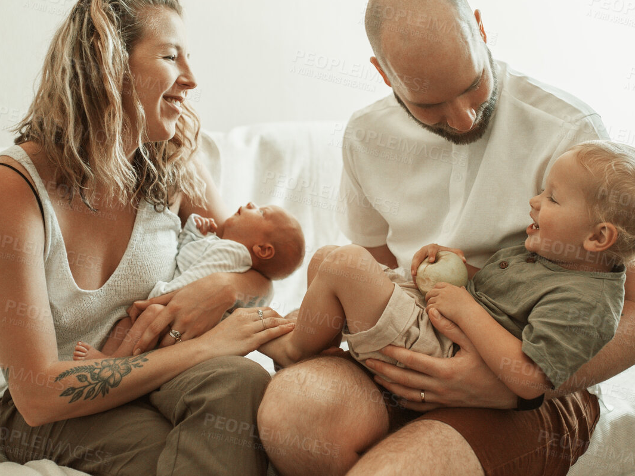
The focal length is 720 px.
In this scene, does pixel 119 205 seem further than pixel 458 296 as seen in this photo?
Yes

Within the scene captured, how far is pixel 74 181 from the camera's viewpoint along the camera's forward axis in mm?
1434

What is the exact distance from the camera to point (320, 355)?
140cm

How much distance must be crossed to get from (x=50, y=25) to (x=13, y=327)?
1.28 metres

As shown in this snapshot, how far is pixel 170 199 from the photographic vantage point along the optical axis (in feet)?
5.50

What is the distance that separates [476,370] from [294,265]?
2.05ft

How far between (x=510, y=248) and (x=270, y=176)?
1.02 m

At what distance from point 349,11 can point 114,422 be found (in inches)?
76.0

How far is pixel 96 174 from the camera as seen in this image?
147 cm

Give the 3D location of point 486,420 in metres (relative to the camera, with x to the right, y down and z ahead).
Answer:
(0.30, 0.32, 1.27)

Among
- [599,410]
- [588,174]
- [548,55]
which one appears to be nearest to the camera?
[588,174]

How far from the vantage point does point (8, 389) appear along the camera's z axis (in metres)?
1.48

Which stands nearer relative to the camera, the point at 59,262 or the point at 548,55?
the point at 59,262

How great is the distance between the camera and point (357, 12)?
9.12 ft

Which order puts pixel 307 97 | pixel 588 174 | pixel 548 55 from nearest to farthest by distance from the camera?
pixel 588 174, pixel 307 97, pixel 548 55

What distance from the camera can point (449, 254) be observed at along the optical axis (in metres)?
1.40

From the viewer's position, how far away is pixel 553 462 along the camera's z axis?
1.31 metres

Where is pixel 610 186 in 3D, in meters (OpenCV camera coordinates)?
(0.49, -0.09, 1.20)

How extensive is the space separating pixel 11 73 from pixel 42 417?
1.29 m

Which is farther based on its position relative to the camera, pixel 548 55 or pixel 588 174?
pixel 548 55

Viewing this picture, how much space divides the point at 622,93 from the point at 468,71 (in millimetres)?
2604

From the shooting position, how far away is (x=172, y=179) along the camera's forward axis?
5.46 ft

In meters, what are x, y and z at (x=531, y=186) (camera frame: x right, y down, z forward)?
(0.43, -0.10, 1.43)
